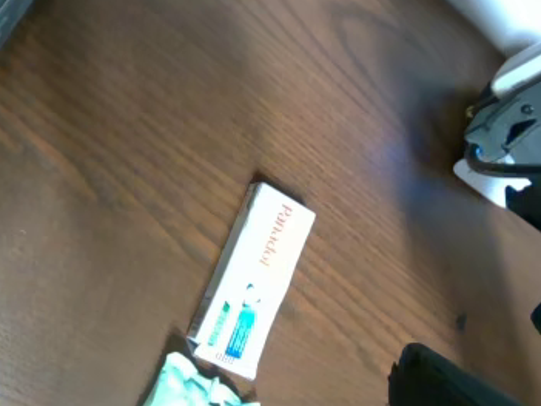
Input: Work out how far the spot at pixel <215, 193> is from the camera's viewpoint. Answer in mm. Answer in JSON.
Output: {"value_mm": 371}
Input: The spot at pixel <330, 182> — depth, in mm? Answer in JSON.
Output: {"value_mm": 426}
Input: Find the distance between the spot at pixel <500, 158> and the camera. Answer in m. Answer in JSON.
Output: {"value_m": 0.282}
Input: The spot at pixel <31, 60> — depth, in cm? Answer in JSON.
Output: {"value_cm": 31.0}
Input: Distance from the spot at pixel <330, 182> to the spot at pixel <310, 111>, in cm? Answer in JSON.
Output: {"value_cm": 6.1}
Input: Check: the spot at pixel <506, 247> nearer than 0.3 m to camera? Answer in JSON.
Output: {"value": false}
